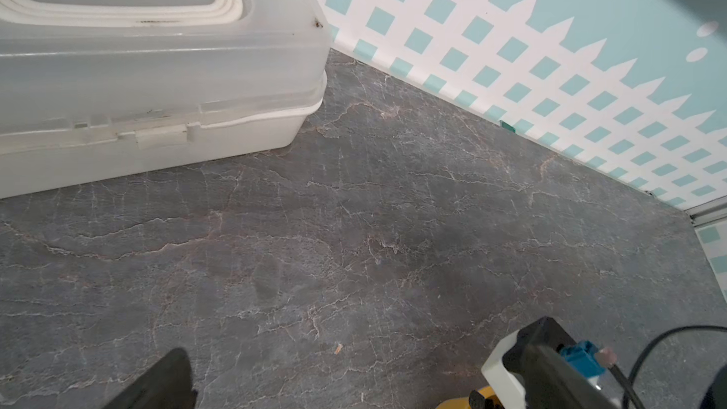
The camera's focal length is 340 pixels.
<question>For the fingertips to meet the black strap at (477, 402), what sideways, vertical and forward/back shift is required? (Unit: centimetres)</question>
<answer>8.9 centimetres right, 15.5 centimetres down and 8.5 centimetres forward</answer>
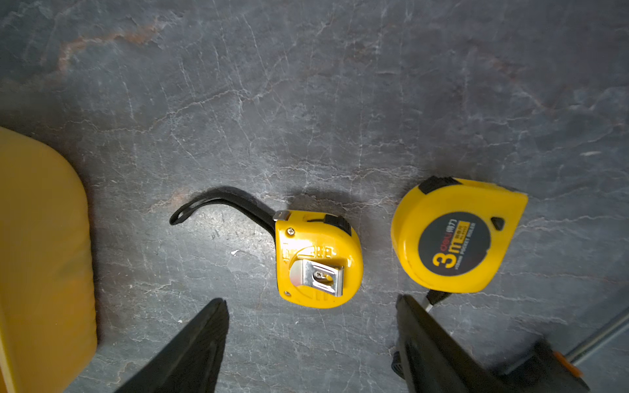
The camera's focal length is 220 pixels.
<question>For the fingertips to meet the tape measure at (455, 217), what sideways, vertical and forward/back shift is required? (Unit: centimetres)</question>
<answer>7.2 centimetres right, 2.7 centimetres up and 3.2 centimetres forward</answer>
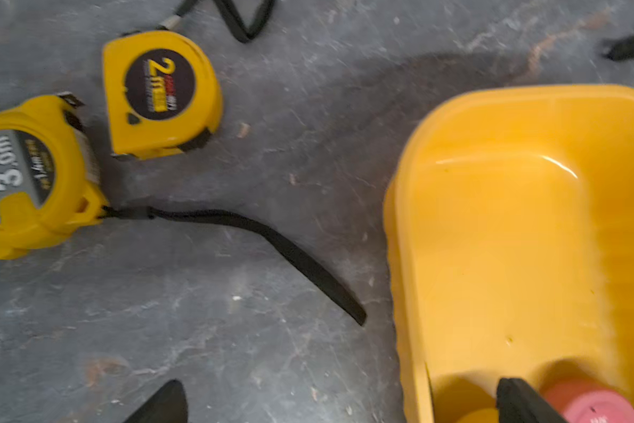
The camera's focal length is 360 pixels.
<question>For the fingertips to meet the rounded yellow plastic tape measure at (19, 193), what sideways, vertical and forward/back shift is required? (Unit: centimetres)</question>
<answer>14.1 centimetres left, 2.0 centimetres up and 8.0 centimetres forward</answer>
